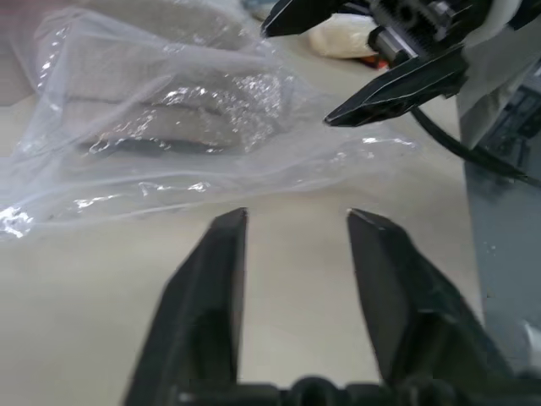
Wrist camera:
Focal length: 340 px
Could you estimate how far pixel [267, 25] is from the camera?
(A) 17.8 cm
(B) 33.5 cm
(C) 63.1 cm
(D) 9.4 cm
(A) 17.8 cm
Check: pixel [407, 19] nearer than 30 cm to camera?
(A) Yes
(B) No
(A) Yes
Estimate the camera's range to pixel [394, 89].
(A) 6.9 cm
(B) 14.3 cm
(B) 14.3 cm
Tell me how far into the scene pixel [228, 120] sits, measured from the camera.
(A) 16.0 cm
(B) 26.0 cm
(B) 26.0 cm
